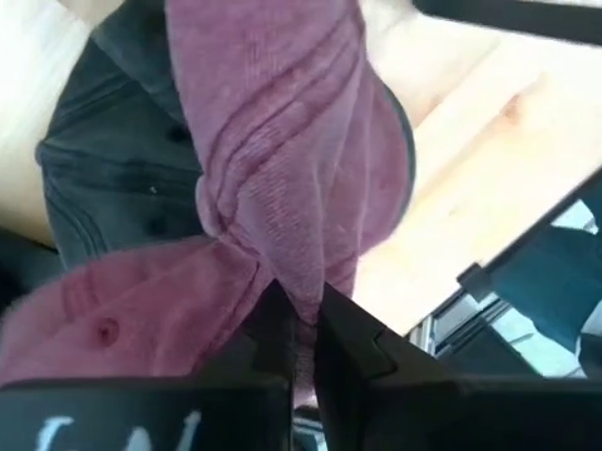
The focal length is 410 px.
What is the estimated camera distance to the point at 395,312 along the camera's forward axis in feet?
1.33

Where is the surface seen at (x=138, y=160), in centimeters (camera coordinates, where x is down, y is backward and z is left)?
(-3.1, -19.1, 7.9)

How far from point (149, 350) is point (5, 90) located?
0.15 m

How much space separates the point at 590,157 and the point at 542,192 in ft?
0.16

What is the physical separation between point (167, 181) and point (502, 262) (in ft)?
1.17

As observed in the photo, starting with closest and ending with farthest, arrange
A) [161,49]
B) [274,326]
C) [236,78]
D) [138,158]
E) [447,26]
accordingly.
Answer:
[274,326] < [236,78] < [161,49] < [138,158] < [447,26]

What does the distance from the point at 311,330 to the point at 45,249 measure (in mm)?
179

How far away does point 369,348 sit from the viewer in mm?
68

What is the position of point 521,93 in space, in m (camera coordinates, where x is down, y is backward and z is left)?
(-0.095, -0.305, -0.157)

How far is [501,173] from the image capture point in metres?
0.35

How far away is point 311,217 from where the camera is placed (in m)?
0.10

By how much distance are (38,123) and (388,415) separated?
210mm

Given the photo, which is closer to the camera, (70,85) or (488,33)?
(70,85)

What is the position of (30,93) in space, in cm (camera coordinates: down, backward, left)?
(-6.3, -18.1, 12.8)

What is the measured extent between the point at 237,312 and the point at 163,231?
0.353 ft

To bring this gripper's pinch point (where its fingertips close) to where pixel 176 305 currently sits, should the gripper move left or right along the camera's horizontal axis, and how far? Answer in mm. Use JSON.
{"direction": "left", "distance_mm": 35}

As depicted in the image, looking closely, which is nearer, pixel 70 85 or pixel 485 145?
pixel 70 85

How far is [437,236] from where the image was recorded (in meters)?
0.36

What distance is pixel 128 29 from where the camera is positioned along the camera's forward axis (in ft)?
0.53

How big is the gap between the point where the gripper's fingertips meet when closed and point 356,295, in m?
0.27

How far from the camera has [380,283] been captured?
371mm

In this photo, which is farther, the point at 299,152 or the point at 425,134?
the point at 425,134

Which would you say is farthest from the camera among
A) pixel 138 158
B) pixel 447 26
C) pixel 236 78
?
pixel 447 26

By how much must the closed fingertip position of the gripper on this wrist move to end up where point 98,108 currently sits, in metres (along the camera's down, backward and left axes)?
(-0.076, -0.074, 0.096)

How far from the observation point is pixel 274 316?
80mm

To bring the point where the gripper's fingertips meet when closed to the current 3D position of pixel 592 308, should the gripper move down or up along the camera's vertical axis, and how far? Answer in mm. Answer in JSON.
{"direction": "down", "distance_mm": 127}

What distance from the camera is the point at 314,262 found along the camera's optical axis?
9.6 cm
